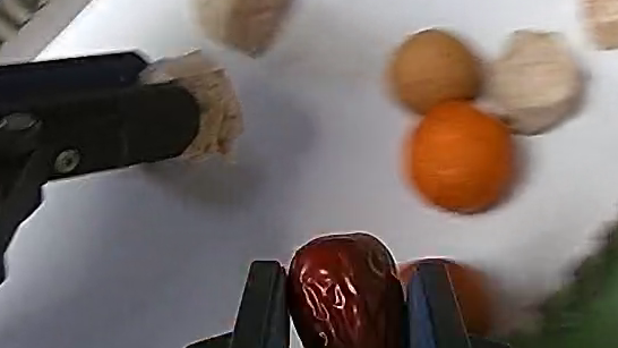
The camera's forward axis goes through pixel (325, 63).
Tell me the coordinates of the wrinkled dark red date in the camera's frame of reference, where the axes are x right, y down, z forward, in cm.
0.2, 3.0, 11.3
